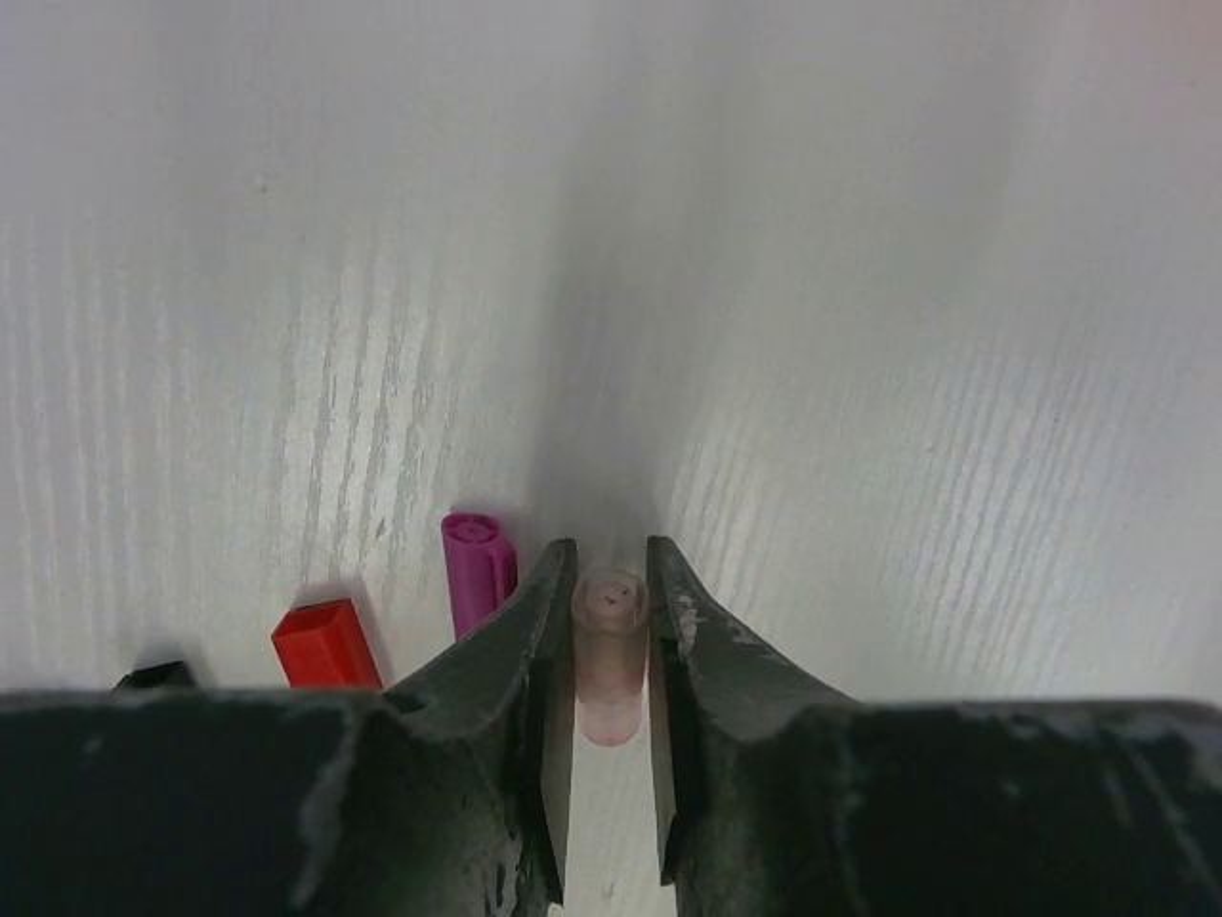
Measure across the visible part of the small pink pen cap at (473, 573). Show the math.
Actual span: about 1.3 cm
Edges: (447, 577), (515, 568)
Span in the image = sqrt((515 - 447)^2 + (577 - 568)^2) = 69 px
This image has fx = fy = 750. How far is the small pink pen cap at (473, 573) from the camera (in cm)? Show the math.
Depth = focal length * actual span / span in the image = 750 * 1.3 / 69 = 14.1 cm
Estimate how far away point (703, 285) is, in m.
0.135
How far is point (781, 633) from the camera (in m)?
0.157
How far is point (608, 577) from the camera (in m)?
0.134
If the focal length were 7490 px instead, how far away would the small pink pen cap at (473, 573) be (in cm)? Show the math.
Depth = focal length * actual span / span in the image = 7490 * 1.3 / 69 = 141.1 cm
